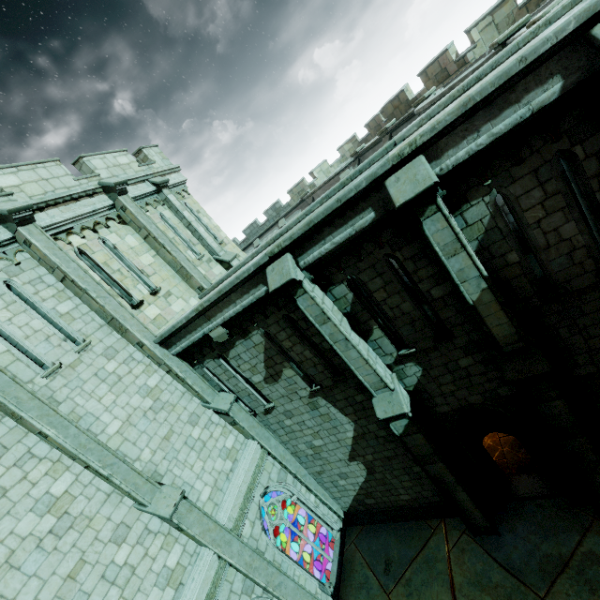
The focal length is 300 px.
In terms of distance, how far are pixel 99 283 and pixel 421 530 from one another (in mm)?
13141

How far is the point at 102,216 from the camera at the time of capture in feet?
35.6

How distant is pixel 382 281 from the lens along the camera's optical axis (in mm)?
6918

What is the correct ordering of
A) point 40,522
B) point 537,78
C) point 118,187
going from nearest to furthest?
point 537,78
point 40,522
point 118,187

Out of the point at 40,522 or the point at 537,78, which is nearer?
the point at 537,78

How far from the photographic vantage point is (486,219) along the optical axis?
5727 millimetres

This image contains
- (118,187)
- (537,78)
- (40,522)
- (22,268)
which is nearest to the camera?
(537,78)

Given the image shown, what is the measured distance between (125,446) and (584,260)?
37.1ft

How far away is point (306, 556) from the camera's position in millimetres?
10695

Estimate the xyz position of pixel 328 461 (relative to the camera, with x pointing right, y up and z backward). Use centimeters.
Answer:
(103, -584, -1084)

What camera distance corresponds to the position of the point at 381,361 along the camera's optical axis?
26.5ft

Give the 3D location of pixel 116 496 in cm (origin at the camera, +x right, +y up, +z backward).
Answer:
(-450, -482, -737)

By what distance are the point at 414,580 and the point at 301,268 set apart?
33.5 ft

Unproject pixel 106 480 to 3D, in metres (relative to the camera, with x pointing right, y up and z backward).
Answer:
(-4.69, -4.37, -7.27)

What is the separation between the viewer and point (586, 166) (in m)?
4.95

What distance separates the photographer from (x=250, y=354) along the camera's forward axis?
9.27 metres

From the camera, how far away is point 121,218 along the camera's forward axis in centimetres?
1148

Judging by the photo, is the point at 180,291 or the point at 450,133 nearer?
the point at 450,133

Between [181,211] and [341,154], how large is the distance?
22044 millimetres

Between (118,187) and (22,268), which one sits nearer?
(22,268)

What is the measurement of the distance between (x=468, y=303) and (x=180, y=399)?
8733 millimetres

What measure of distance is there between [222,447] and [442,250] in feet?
29.1

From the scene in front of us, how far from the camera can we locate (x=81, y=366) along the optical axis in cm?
824
